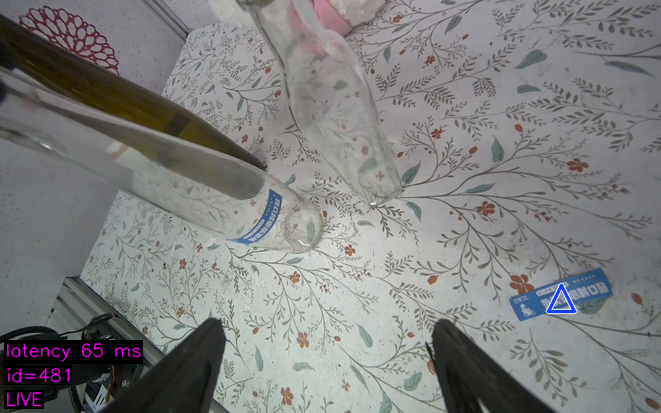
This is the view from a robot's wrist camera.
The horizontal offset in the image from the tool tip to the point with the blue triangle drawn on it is 21.7 centimeters right.
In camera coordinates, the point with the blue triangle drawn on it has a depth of 21.5 centimeters.
